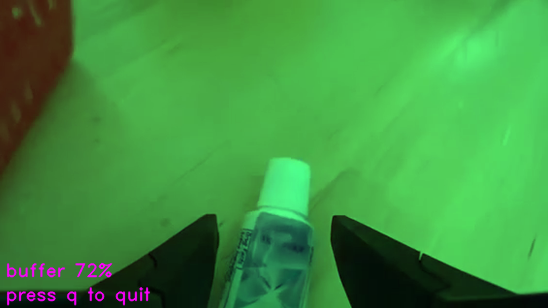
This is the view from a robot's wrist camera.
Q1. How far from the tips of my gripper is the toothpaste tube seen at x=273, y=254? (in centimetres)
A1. Around 1.7 cm to the toothpaste tube seen at x=273, y=254.

